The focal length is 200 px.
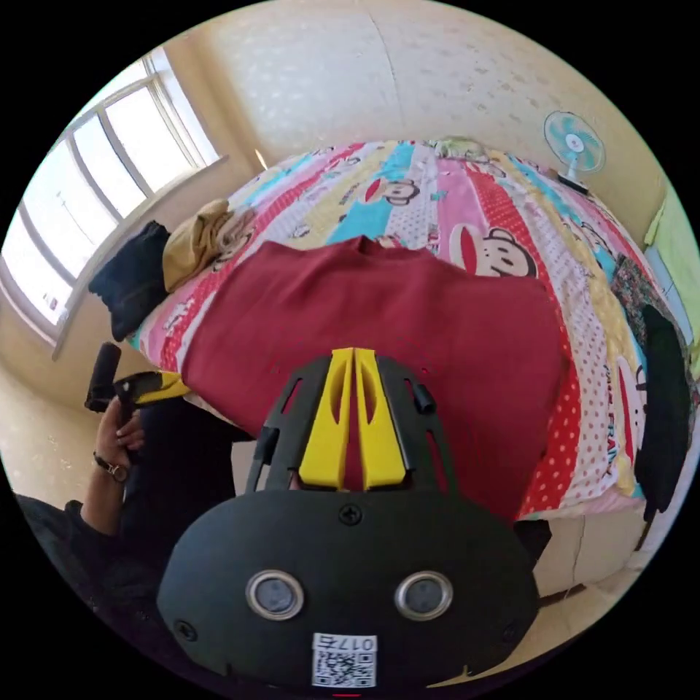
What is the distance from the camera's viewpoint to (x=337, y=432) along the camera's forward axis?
0.239 ft

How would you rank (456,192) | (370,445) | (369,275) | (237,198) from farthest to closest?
(237,198) → (456,192) → (369,275) → (370,445)

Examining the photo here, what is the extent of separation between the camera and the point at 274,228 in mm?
454

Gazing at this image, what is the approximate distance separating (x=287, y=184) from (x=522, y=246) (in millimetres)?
899

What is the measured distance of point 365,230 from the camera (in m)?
0.37

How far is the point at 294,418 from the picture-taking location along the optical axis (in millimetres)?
77

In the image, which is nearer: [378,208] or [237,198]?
[378,208]

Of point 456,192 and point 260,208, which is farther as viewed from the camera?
point 260,208

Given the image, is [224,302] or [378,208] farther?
[378,208]

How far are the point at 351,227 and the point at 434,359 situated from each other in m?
0.35

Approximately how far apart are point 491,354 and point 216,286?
504 millimetres

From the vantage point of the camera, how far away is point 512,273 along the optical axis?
25.3 cm

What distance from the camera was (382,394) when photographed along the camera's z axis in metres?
0.09

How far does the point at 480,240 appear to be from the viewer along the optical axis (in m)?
0.30

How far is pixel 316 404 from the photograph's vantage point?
8.4 cm

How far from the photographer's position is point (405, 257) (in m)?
0.28

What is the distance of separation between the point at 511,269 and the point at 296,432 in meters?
0.38

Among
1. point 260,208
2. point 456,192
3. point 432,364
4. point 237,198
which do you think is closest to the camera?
point 432,364

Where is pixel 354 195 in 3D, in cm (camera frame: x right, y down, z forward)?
(0.6, -45.0, 46.6)

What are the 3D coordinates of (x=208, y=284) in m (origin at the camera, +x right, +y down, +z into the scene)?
(-0.342, -0.174, 0.400)

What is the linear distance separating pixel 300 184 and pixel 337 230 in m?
0.49

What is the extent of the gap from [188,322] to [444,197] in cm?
65.8

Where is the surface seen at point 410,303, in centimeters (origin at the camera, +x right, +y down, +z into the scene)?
(6.3, -5.8, 21.2)
